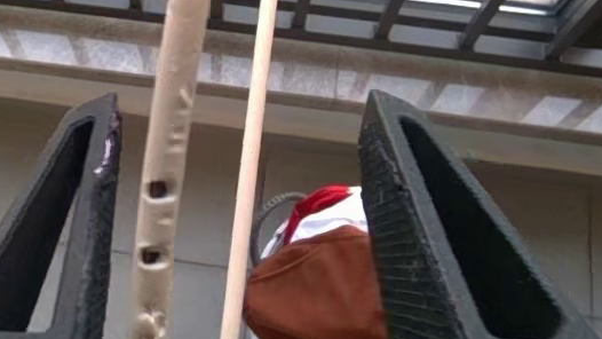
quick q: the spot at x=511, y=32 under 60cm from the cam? no
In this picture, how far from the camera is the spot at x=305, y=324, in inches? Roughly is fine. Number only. 37
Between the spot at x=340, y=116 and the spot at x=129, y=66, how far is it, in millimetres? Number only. 366
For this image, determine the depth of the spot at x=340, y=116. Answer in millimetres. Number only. 1293
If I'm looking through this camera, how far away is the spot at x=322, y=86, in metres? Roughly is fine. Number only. 1.19
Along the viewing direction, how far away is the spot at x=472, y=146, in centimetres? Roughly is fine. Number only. 135
